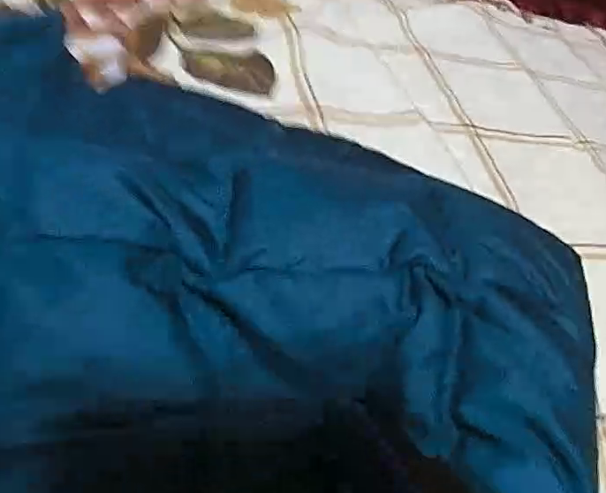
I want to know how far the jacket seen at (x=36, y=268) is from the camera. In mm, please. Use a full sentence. The depth of the jacket seen at (x=36, y=268) is 109 millimetres.
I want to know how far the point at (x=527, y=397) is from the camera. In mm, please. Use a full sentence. The depth of the point at (x=527, y=397) is 117 millimetres.
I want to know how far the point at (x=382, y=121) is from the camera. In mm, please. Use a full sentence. The depth of the point at (x=382, y=121) is 312 millimetres.
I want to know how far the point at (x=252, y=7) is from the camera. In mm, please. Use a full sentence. The depth of the point at (x=252, y=7) is 390 millimetres.
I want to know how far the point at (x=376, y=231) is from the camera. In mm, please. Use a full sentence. The depth of the point at (x=376, y=231) is 131 millimetres.
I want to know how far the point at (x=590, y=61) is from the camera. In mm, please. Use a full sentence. The depth of the point at (x=590, y=61) is 485 millimetres.
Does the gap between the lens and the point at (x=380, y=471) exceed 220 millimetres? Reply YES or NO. NO.
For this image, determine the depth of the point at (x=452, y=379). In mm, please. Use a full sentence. In this image, the depth of the point at (x=452, y=379) is roughly 118 millimetres.
